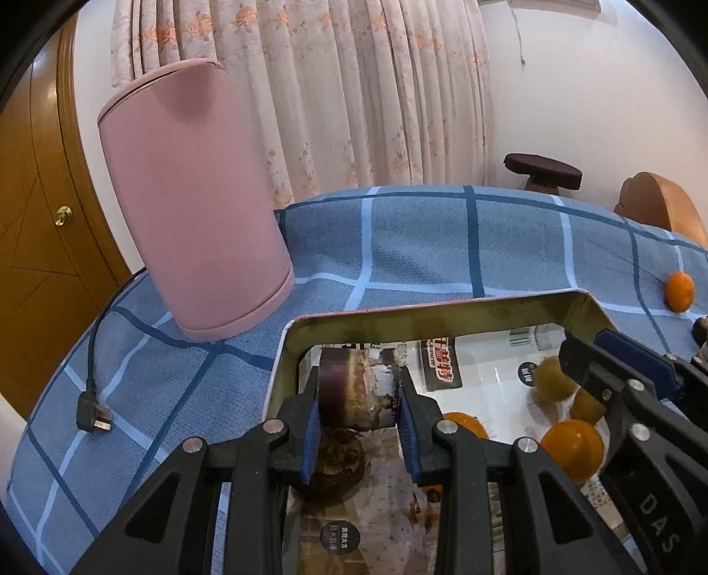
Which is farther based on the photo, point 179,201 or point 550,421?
point 179,201

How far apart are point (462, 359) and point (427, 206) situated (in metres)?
0.16

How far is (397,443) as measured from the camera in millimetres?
132

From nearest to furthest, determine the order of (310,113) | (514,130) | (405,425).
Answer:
(405,425), (310,113), (514,130)

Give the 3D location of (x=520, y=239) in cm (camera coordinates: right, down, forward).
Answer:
(15.7, -6.3, 22.2)

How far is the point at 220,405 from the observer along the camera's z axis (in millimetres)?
164

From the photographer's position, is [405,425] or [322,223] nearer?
[405,425]

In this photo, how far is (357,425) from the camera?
9.4 cm

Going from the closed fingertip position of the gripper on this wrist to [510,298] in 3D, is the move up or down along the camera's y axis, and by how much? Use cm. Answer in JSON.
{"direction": "up", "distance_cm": 3.9}

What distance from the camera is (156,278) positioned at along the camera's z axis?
0.18 m

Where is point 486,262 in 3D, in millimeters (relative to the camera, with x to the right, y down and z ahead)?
(120, -39, 230)

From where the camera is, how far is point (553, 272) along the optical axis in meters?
0.21

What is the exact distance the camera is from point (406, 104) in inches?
41.13

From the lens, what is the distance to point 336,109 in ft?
2.84

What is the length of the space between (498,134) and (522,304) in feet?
8.34

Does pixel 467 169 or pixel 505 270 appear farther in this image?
pixel 467 169

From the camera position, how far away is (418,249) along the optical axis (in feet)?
0.82

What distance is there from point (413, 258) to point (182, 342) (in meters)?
0.23

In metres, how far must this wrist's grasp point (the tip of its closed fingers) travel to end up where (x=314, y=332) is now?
0.04

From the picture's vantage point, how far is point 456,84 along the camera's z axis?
1.30 meters

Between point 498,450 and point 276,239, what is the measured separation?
0.23 metres

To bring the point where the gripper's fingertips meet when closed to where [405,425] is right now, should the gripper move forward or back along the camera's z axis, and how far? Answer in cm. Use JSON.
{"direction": "back", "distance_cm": 4.6}

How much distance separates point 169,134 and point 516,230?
298 millimetres

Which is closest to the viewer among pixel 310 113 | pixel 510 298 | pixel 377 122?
pixel 510 298

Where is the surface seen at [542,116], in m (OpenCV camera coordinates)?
(1.558, -1.575, 1.454)

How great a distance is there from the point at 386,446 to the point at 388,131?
50.26 inches

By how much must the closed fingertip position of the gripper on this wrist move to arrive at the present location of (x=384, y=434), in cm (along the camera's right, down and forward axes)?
(1.6, 3.6, 0.7)
